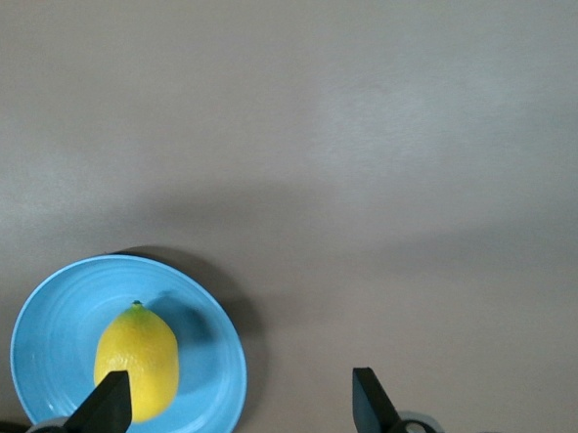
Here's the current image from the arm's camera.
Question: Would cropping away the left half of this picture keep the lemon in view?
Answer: no

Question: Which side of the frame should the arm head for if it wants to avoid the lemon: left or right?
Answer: right

